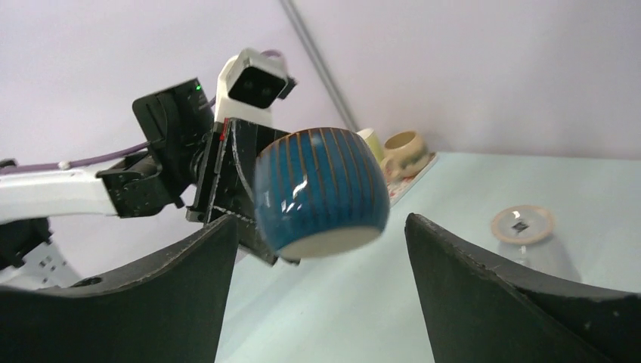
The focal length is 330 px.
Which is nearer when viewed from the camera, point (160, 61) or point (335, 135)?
point (335, 135)

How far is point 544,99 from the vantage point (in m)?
0.543

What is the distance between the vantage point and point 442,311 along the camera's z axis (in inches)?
4.12

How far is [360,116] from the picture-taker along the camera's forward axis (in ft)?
3.279

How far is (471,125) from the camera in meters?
0.697

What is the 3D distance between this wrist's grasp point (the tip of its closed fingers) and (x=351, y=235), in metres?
0.035

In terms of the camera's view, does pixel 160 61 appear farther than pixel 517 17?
Yes

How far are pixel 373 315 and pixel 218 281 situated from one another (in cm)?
43.1

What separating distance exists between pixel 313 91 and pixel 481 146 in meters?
0.510

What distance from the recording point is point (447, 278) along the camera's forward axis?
0.329 feet

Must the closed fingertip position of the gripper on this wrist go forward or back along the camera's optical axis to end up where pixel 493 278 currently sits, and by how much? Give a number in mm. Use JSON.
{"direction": "back", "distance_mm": 73}

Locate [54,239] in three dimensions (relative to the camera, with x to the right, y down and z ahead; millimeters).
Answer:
(-601, 127, 721)

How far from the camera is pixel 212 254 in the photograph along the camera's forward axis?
113 millimetres

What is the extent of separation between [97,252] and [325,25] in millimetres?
803

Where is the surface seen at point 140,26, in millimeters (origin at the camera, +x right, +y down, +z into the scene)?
(-424, -364, 749)

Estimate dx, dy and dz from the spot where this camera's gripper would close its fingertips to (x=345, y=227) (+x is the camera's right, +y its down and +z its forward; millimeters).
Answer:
(12, 6, 21)

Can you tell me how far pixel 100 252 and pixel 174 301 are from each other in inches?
33.59

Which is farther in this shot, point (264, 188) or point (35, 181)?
point (35, 181)

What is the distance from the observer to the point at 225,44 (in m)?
0.847

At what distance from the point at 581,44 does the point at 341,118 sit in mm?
667

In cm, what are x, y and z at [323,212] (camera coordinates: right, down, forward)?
(0.0, 1.5, 16.7)

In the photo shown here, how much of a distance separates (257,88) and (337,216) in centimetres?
16.6

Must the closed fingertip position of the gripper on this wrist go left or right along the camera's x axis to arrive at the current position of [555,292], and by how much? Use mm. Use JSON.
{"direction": "right", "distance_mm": 42}

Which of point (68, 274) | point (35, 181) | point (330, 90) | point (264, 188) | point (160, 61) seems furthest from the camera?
point (330, 90)

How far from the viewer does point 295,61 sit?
0.946 meters

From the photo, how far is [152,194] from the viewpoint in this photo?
1.119 ft

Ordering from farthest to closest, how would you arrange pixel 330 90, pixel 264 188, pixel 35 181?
pixel 330 90
pixel 35 181
pixel 264 188
